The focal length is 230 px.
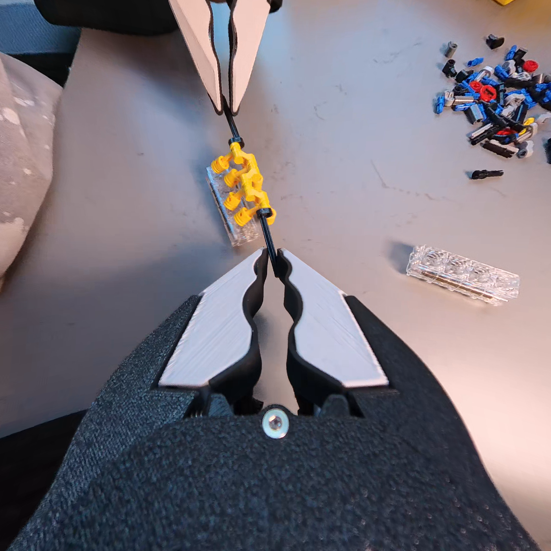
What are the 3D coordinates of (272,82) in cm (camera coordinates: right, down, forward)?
(-0.3, -19.2, 23.1)

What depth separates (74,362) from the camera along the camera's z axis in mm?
167

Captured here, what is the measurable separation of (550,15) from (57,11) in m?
0.526

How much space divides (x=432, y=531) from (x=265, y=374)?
132 millimetres

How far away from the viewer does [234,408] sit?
156 millimetres

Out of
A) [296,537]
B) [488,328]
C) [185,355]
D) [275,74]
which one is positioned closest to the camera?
[296,537]

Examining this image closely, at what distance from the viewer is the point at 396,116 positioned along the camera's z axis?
0.217m

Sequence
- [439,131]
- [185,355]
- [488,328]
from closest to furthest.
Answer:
1. [185,355]
2. [488,328]
3. [439,131]

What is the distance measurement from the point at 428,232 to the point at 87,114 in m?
0.332

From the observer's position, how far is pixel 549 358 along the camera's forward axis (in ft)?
0.530

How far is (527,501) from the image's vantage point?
0.141 metres

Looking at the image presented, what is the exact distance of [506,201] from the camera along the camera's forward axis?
7.58 inches

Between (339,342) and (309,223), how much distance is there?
0.436ft

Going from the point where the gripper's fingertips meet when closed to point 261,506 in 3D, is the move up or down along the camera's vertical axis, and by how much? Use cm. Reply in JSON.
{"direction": "down", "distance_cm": 5.5}

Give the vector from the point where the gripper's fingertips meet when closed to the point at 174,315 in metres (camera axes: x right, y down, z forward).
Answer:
(-0.038, 0.029, -0.066)

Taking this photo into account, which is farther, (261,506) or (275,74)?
(275,74)

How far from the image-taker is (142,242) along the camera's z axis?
19.0 cm

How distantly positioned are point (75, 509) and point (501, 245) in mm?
265

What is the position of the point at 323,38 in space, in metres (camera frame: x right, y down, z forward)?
(0.051, -0.251, 0.244)

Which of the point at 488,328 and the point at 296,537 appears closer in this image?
the point at 296,537

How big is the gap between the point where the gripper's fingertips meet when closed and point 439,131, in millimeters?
200

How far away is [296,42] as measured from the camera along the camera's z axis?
244mm

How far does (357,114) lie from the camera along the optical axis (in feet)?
0.718

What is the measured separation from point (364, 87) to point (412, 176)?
0.107 metres

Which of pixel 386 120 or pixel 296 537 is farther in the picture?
pixel 386 120

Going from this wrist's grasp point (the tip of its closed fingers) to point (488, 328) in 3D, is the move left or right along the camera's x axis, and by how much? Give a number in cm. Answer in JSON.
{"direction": "right", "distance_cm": 15.4}

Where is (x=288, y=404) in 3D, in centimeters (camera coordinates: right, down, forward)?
(0.9, 8.8, 15.7)
